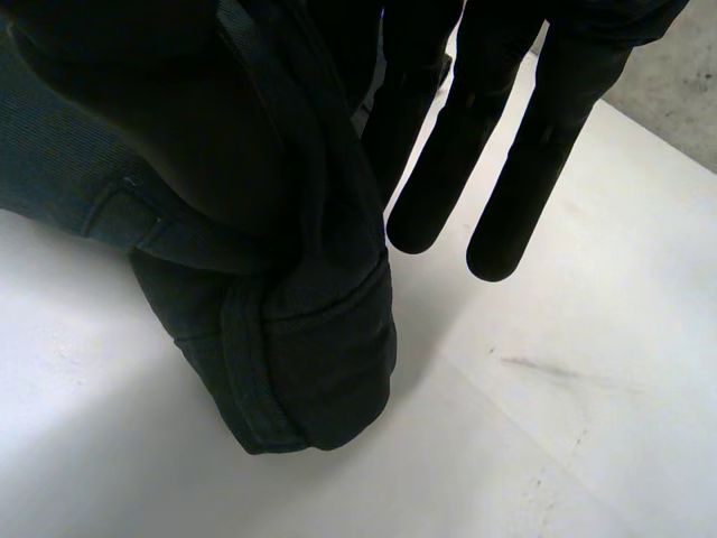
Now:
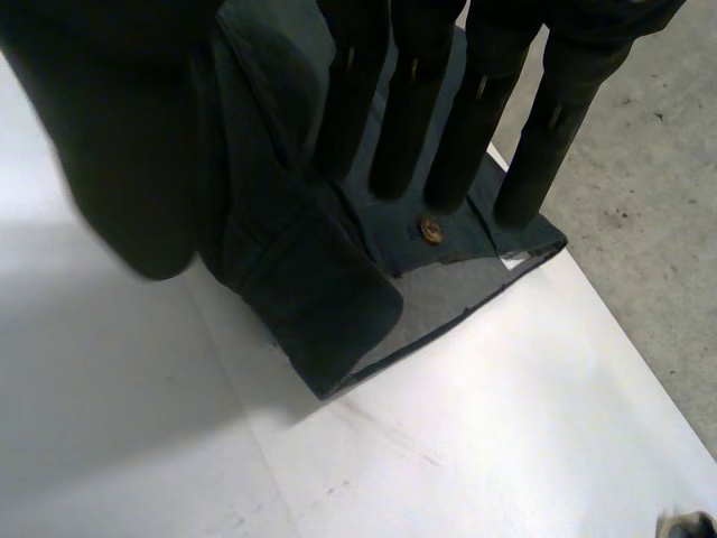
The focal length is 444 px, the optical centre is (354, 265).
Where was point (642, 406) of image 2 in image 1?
out of view
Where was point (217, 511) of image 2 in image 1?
[521, 481]
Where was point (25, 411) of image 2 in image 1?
[388, 457]
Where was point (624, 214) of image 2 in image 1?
[707, 75]
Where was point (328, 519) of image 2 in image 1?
[588, 462]
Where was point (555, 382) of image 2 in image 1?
[700, 278]
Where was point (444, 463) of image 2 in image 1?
[644, 389]
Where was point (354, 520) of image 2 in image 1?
[604, 456]
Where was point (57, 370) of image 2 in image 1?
[386, 424]
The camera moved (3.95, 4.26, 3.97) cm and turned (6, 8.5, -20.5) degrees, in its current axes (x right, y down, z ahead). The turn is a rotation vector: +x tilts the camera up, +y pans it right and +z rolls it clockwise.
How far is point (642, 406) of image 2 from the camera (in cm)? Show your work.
In image 1: out of view, so can't triangulate
Estimated depth: about 42.8 cm
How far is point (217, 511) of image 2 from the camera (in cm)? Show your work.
In image 1: (521, 481)
Lens distortion: small
Without the rotation = (521, 481) rotated by (-6, -8.5, 20.5) degrees = (363, 569)
Disparity in x = 363 - 217 = 146 px
Pixels from centre = 363 - 354 = 9 px
Depth = (focal length * move right - pixels from centre * move ahead) / disparity = (444 * 3.95 - 9 * 3.97) / 146 = (1753.8 - 35.73) / 146 = 1718.07 / 146 = 11.8 cm
